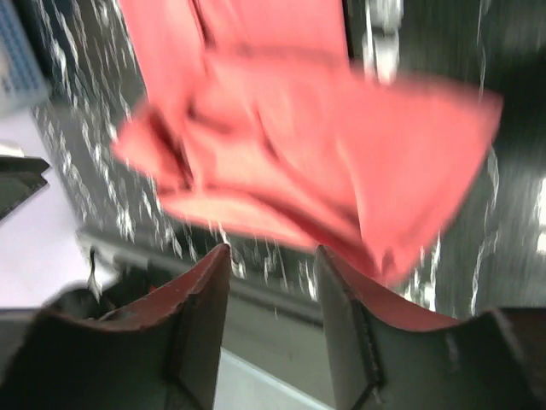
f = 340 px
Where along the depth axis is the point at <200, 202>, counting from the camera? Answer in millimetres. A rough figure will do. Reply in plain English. 361 mm from the camera.
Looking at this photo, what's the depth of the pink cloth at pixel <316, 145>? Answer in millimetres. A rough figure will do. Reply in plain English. Somewhere near 246 mm.
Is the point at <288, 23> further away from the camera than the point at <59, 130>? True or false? false
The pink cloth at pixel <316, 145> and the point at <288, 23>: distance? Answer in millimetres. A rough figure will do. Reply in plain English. Approximately 84 mm.
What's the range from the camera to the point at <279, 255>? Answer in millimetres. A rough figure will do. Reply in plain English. Looks like 339 mm.
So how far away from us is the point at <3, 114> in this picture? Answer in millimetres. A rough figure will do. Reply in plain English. 477 mm or so.
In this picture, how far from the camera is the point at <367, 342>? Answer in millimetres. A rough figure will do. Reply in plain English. Estimated at 71 mm.
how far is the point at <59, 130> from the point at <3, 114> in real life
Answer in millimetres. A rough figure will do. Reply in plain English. Around 107 mm, point to point.
